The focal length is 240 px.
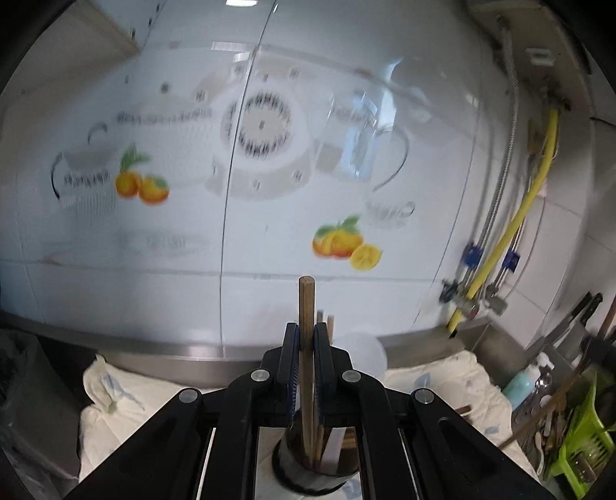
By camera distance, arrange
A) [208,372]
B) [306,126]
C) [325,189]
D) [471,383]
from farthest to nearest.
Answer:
[471,383]
[208,372]
[325,189]
[306,126]

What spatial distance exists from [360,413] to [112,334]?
34.8 cm

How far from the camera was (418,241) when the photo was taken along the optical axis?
317mm

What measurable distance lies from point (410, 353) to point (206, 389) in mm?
360

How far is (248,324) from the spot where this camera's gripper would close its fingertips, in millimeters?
188

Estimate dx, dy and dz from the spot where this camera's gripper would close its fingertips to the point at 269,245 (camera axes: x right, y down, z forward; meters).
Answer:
(-0.042, -0.059, 0.126)

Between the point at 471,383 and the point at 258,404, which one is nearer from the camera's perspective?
the point at 258,404

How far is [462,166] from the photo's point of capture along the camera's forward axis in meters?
0.28

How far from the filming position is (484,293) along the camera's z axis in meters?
0.40

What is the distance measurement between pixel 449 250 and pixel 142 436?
1.394ft

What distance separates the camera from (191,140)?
182mm

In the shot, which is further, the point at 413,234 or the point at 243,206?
the point at 413,234

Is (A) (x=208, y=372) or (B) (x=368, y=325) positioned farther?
(B) (x=368, y=325)

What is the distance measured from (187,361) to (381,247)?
297 millimetres

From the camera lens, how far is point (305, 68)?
0.18m

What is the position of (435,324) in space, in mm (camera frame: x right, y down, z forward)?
(263, 120, 434)

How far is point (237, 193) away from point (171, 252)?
0.10 meters

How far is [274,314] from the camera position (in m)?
0.30

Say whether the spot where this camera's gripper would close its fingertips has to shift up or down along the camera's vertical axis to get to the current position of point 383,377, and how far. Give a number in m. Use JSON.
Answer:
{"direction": "down", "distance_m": 0.091}

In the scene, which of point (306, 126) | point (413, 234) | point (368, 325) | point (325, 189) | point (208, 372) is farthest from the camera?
point (368, 325)

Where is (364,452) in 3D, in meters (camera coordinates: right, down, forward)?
(0.015, 0.049, 0.047)

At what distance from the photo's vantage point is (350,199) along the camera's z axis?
25.9 cm

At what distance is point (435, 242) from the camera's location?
1.078ft

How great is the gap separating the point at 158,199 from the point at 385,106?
0.27 meters

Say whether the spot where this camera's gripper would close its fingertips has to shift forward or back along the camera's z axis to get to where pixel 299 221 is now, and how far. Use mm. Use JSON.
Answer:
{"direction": "forward", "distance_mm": 123}

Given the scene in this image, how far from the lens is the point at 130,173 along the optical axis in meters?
0.17

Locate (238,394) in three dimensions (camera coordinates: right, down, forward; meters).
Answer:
(-0.024, 0.043, 0.071)
